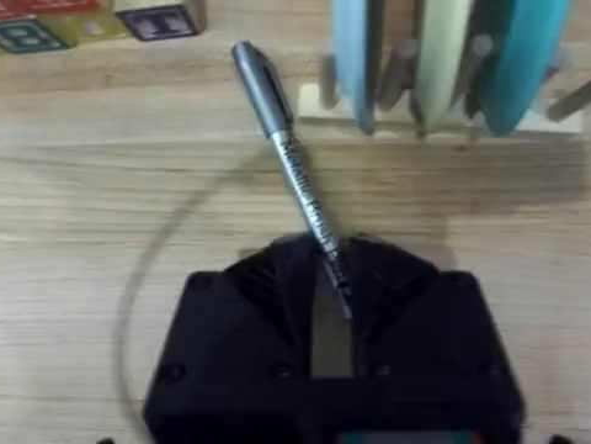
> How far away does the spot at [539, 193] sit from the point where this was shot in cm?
around 20.6 cm
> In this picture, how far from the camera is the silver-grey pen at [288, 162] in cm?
around 20.3 cm
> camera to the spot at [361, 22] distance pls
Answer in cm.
around 11.1 cm
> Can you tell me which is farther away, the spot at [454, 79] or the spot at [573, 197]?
the spot at [573, 197]
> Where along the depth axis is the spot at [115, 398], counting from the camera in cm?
around 21.2 cm
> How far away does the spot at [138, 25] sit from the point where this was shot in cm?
around 20.5 cm
